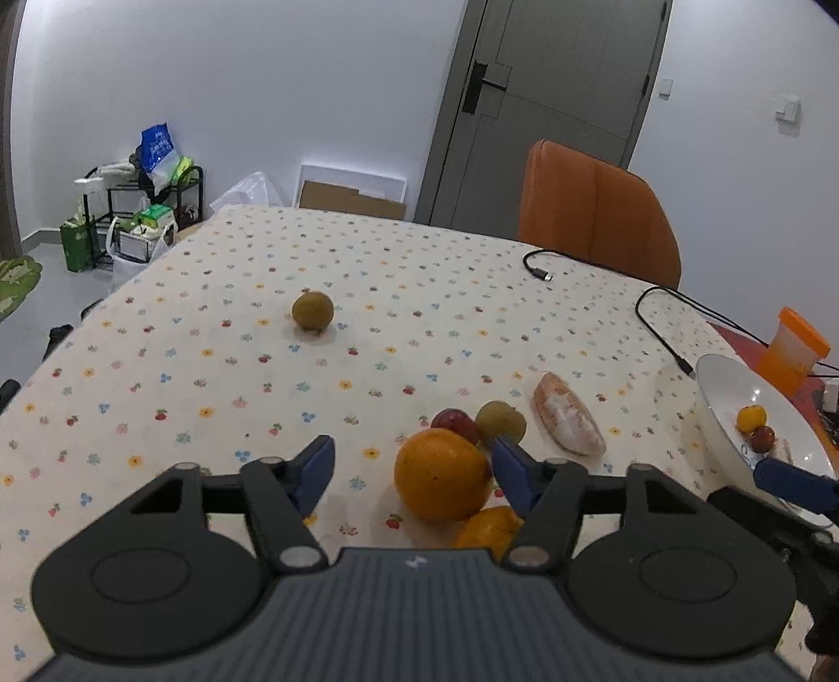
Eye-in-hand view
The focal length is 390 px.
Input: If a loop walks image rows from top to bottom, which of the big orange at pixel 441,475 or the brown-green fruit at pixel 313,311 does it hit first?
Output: the brown-green fruit
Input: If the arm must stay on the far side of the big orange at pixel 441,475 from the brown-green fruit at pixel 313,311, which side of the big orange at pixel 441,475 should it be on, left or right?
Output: right
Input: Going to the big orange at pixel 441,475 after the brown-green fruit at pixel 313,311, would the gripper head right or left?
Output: right
